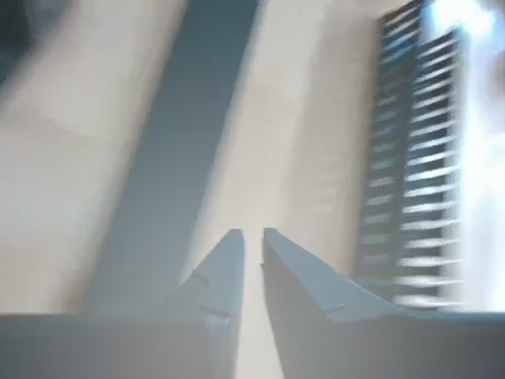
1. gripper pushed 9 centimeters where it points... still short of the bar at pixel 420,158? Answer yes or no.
Yes.
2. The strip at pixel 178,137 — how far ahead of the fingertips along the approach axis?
About 9.0 centimeters.
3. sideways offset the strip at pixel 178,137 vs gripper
Left by 3.9 centimeters.
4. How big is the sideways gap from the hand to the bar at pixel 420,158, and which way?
Right by 12.6 centimeters.
